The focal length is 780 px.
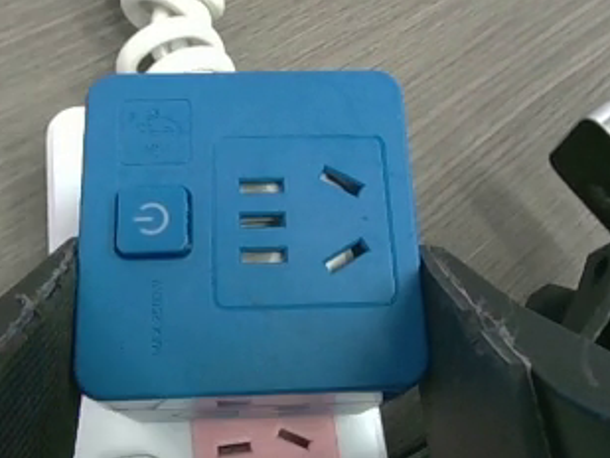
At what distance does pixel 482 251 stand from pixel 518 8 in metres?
0.120

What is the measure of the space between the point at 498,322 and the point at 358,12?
0.218 metres

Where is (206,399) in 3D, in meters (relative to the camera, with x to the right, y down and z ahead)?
(-0.017, 0.029, 0.134)

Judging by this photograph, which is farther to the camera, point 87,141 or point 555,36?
point 555,36

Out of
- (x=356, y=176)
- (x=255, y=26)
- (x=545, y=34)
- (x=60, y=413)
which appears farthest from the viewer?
(x=545, y=34)

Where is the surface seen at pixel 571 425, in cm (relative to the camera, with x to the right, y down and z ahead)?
(2.6, 1.9, 7.7)

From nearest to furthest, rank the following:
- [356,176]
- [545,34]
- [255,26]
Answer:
[356,176] < [255,26] < [545,34]

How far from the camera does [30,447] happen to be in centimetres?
10.5

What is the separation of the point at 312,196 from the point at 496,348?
50 millimetres

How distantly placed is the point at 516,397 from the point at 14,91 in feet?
0.656

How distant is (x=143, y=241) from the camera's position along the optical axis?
133mm

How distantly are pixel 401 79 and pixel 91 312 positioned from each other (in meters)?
0.192

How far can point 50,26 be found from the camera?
0.835 ft

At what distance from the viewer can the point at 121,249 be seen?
0.433 feet

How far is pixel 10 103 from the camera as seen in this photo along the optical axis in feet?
0.788

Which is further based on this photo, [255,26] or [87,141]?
[255,26]

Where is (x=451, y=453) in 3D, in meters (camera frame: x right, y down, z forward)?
(0.022, 0.034, 0.123)

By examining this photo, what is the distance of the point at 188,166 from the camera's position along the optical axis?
13.9cm

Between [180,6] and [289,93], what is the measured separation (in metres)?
0.121

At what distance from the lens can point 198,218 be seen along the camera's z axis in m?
0.137

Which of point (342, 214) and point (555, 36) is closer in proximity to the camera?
point (342, 214)

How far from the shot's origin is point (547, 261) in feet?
0.929

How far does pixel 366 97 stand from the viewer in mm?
146
